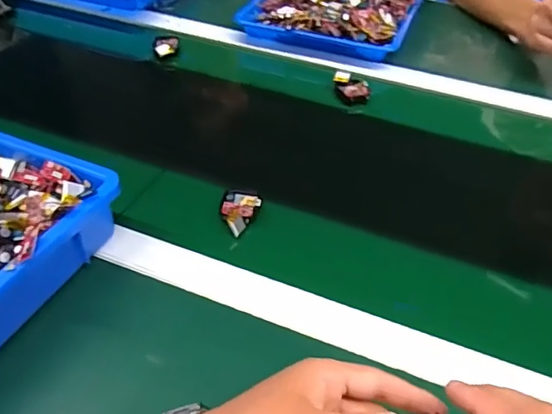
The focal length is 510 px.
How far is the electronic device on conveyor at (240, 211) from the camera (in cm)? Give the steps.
Edge pixels: (236, 190), (236, 238)
Real span ~ 4.8 cm
Span in the image = 238 - 190 = 48 px
Distance from the camera = focal length * real span / span in the image = 510 * 4.8 / 48 = 51.0 cm
